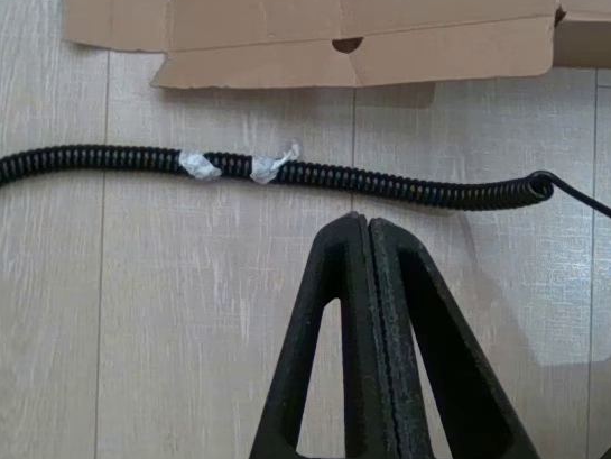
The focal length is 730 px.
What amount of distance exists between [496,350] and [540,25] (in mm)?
265

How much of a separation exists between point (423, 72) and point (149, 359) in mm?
318

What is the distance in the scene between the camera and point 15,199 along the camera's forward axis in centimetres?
60.8

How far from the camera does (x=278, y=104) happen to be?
0.620 metres

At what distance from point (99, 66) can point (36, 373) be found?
0.262 meters

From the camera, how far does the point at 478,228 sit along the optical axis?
2.027 feet

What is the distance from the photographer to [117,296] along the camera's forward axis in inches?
23.89

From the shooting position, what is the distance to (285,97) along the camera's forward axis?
0.621 meters

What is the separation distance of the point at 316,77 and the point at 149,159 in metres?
0.152

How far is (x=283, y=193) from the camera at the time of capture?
24.24 inches

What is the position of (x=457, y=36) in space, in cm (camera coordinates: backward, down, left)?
(-52.7, -13.7, -10.9)

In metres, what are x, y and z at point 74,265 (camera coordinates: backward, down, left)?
(-0.607, 0.030, 0.193)

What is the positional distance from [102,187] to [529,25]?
356mm

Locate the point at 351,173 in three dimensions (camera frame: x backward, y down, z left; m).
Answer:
(-0.600, -0.046, -0.038)

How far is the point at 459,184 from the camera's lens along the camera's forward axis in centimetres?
58.1

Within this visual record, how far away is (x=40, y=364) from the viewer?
0.602 meters

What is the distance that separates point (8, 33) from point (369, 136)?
31.4cm

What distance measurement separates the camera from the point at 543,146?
62.4 cm
